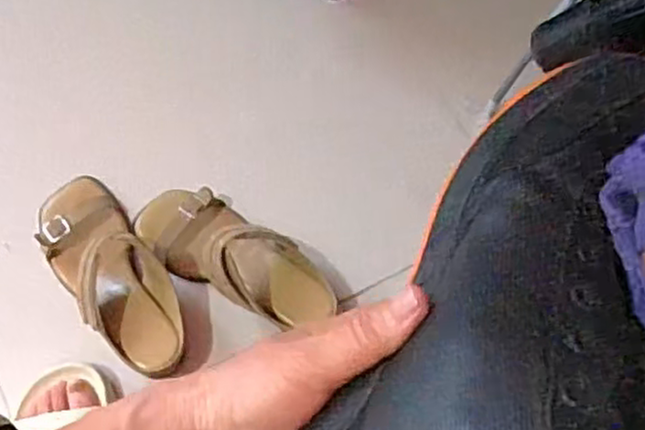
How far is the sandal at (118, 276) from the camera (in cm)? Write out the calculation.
Opposite edges: (52, 192), (175, 369)
Physical span ≈ 22.3 cm
Apparent span = √((175 - 52)² + (369 - 192)²) = 216 px
Focal length ≈ 720 px
Distance = focal length × physical span / apparent span = 720 × 22.3 / 216 = 74.3 cm
